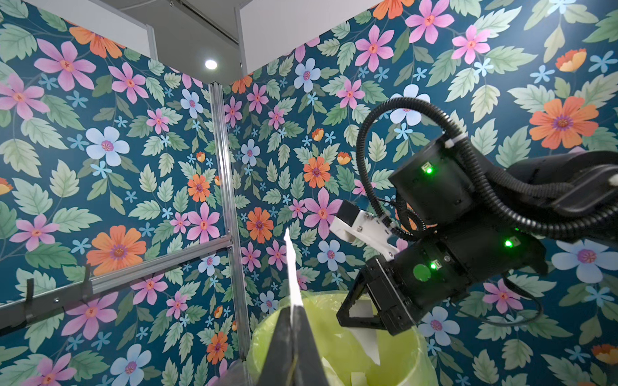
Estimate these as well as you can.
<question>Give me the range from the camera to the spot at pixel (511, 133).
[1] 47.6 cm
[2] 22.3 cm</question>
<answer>1</answer>
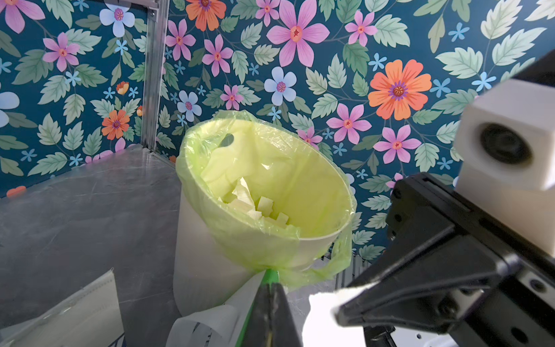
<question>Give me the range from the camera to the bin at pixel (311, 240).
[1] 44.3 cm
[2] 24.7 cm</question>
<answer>2</answer>
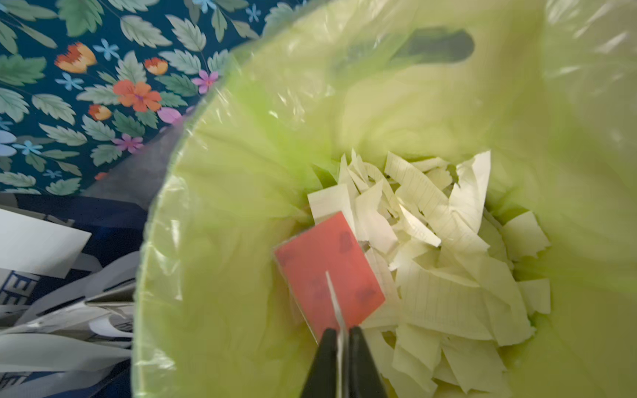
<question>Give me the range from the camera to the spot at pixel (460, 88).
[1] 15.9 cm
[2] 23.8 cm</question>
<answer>1</answer>
